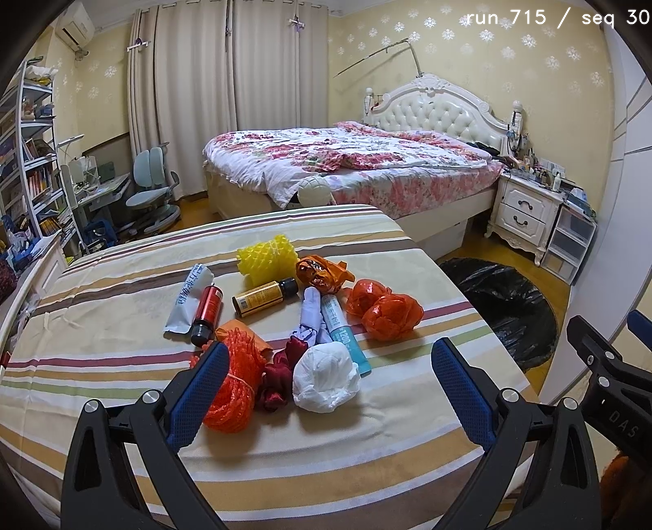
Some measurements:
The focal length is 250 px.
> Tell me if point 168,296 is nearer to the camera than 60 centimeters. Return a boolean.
True
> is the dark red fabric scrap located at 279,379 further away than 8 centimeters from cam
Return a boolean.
True
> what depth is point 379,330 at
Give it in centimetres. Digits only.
20.7
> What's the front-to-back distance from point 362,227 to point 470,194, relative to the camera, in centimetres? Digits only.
86.0
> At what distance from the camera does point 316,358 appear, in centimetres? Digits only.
16.4
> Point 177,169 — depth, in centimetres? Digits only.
220.5
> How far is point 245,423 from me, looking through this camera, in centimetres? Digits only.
14.4
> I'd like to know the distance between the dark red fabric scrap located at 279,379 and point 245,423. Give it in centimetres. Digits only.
4.2
